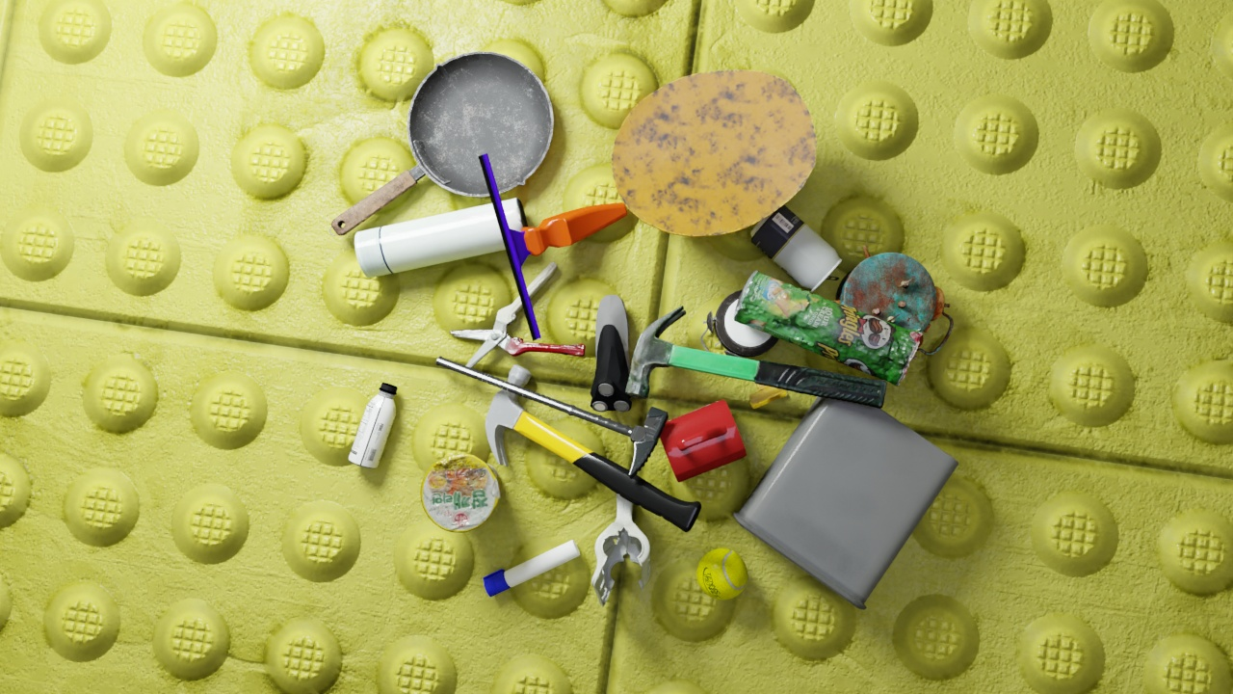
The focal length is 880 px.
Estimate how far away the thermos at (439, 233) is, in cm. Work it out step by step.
Opposite edges: (355, 256), (524, 220)
Real size across the line of sight ≈ 23.6 cm
Size in pixels = sqrt((524 - 355)^2 + (256 - 220)^2) = 173 px
Distance = focal length * real size / size in pixels = 880 * 23.6 / 173 = 120.0 cm
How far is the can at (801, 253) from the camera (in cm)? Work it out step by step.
Opposite edges: (762, 219), (829, 276)
Real size across the line of sight ≈ 11.7 cm
Size in pixels = sqrt((829 - 762)^2 + (276 - 219)^2) = 88 px
Distance = focal length * real size / size in pixels = 880 * 11.7 / 88 = 117.0 cm
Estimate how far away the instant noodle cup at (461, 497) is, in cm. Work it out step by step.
Opposite edges: (420, 494), (501, 494)
Real size across the line of sight ≈ 10.6 cm
Size in pixels = 501 - 420 = 81 px
Distance = focal length * real size / size in pixels = 880 * 10.6 / 81 = 115.2 cm
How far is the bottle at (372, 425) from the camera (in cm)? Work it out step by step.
Opposite edges: (390, 384), (361, 467)
Real size across the line of sight ≈ 12.0 cm
Size in pixels = sqrt((390 - 361)^2 + (467 - 384)^2) = 88 px
Distance = focal length * real size / size in pixels = 880 * 12.0 / 88 = 120.0 cm
